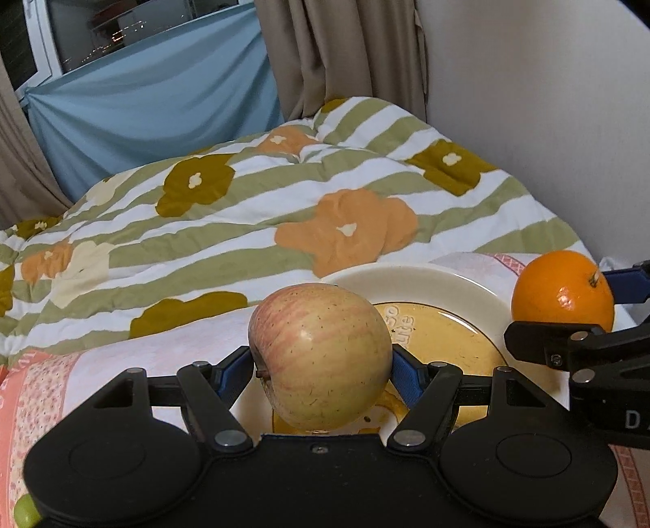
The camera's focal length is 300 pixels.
| distance from camera to the apple at pixel column 319, row 343 | 110 mm |
| the apple at pixel column 319, row 343 span across | 58 mm |
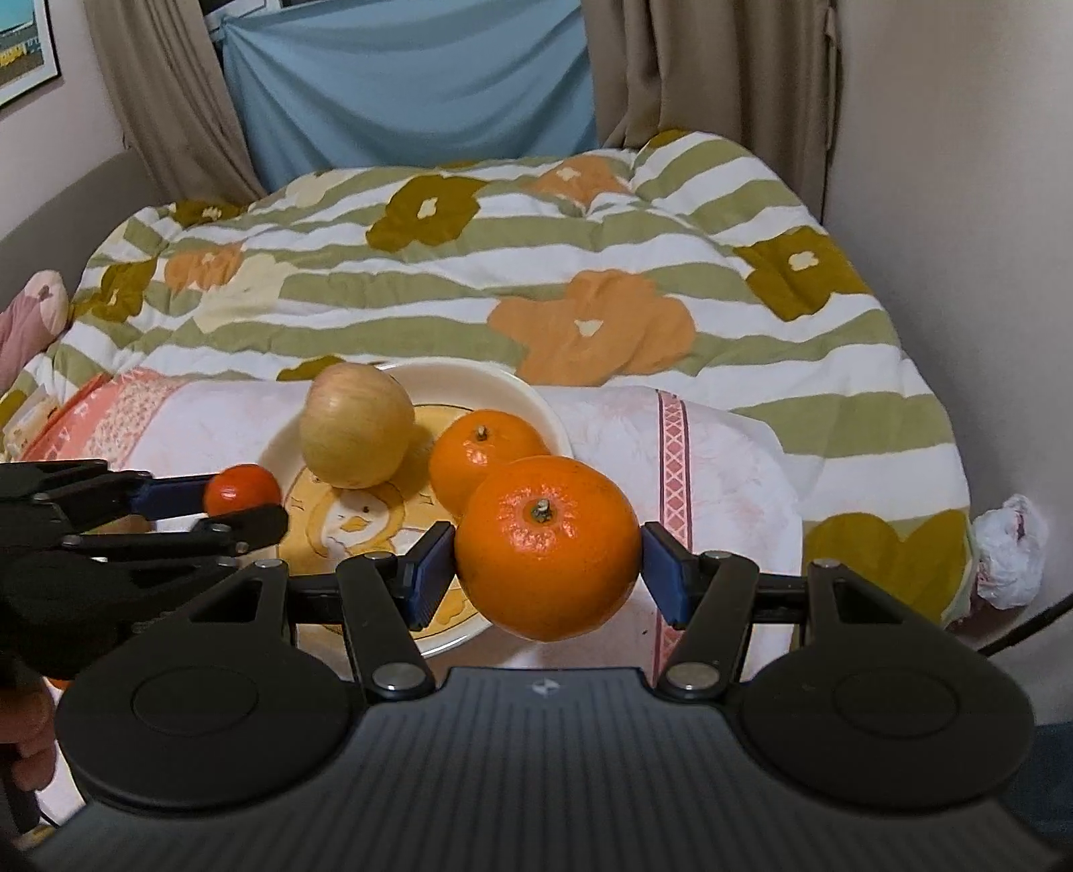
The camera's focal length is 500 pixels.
| distance from camera to the round cream ceramic plate | 273 mm |
| the orange at pixel column 549, row 534 span across | 48 mm |
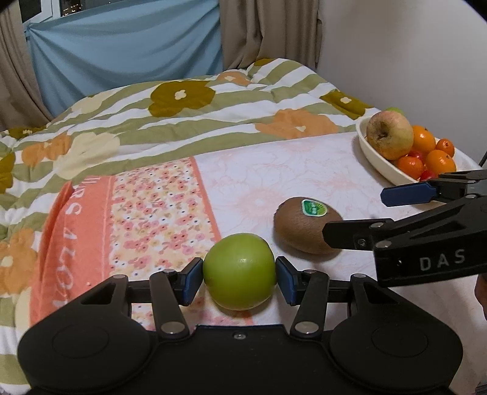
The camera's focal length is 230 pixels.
| distance from camera to the blue sheet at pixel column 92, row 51 | 842 mm |
| the green apple at pixel column 239, row 266 span across | 45 mm |
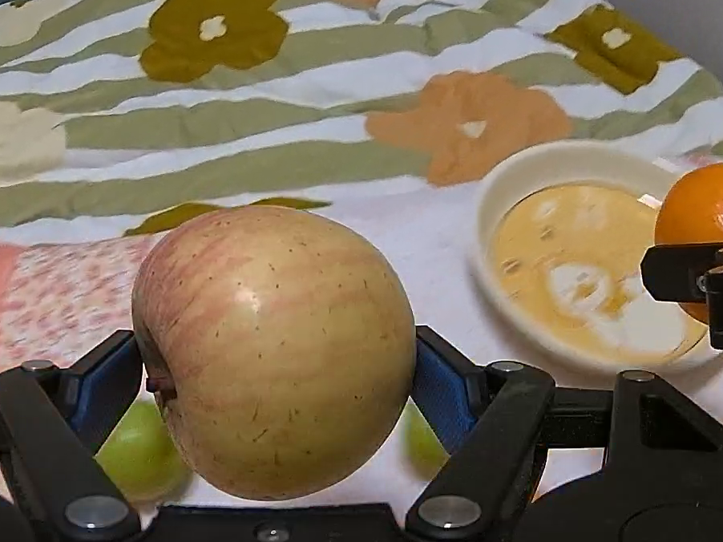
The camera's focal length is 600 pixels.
| distance from camera to the green fruit at pixel column 138, row 455 | 259 mm |
| the yellow-pink apple span across | 58 mm |
